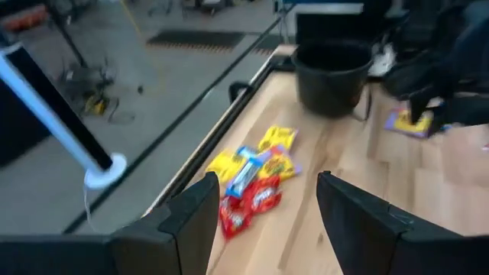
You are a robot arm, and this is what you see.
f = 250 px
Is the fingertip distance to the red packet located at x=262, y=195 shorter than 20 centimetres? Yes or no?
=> no
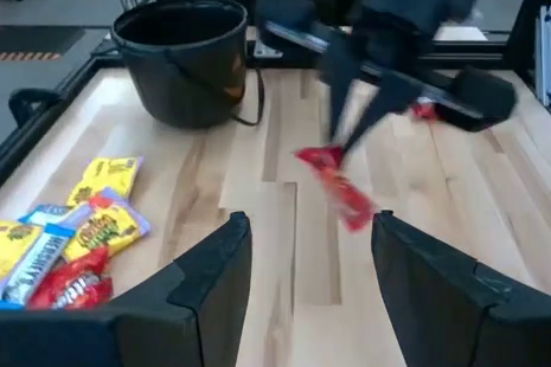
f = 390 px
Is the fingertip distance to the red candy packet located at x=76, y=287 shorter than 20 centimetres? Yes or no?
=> no
